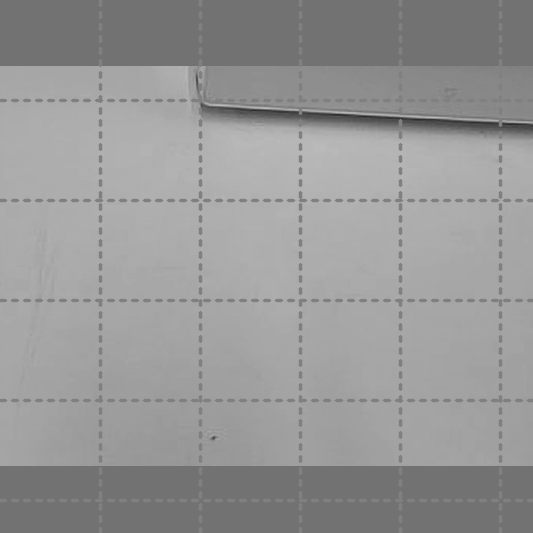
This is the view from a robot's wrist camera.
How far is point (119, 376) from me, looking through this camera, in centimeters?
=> 38.2
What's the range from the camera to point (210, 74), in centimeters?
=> 47.6
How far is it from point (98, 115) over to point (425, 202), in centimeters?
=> 17.5
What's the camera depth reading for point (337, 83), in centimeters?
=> 46.5
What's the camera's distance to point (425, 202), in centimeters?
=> 46.1
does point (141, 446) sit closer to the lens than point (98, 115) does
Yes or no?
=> Yes.
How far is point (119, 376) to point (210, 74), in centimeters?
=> 17.4
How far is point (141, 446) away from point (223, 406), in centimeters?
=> 3.7
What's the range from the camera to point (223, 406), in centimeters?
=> 37.7
